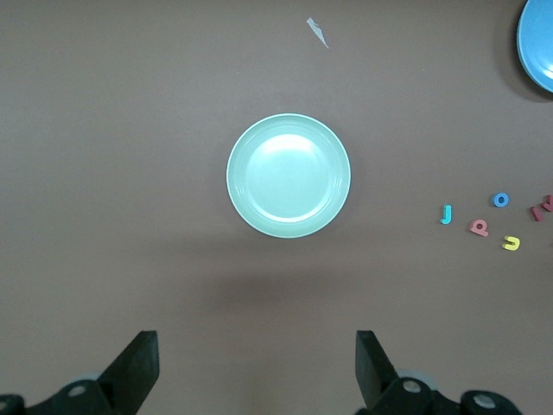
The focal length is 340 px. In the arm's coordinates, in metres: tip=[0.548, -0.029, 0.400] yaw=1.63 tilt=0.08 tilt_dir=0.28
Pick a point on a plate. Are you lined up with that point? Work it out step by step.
Plate: at (289, 173)
Where the gripper would land: (268, 209)
Error right in the picture ≈ 0.034 m
Error up in the picture ≈ 0.058 m
Picture right, in the arm's axes = (cos(yaw), sin(yaw)) = (cos(1.63), sin(1.63)) = (-0.059, 0.998)
Picture up, in the arm's axes = (-sin(yaw), cos(yaw)) = (-0.998, -0.059)
Move = error right × picture right + error up × picture up = 0.034 × (-0.059, 0.998) + 0.058 × (-0.998, -0.059) = (-0.060, 0.031) m
New position = tip + move = (0.548, -0.029) + (-0.060, 0.031) = (0.488, 0.002) m
Distance to move = √((-0.060)² + 0.031²) = 0.068 m
Lined up (within 0.02 m)? 0.068 ≥ 0.02, so no
